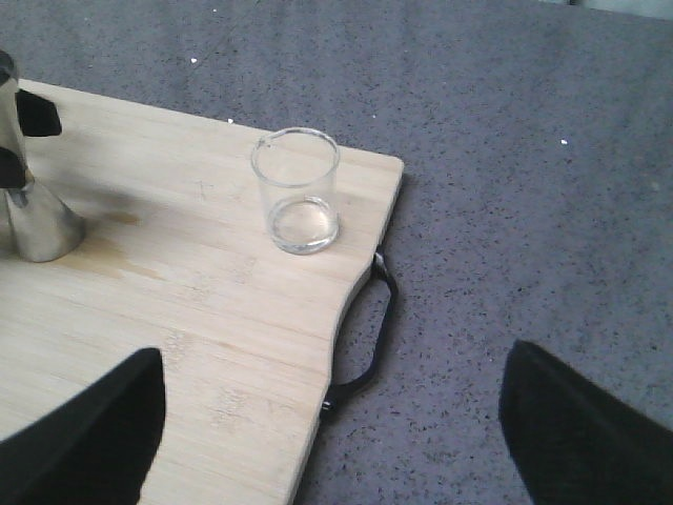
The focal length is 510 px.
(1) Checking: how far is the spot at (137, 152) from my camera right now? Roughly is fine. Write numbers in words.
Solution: Three hundred seventy-three millimetres
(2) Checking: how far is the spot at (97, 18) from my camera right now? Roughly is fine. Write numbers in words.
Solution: Five hundred forty millimetres
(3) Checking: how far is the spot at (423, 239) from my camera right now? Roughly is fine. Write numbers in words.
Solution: Three hundred forty-five millimetres
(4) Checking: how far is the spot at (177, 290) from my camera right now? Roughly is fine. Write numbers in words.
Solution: Two hundred ninety-five millimetres
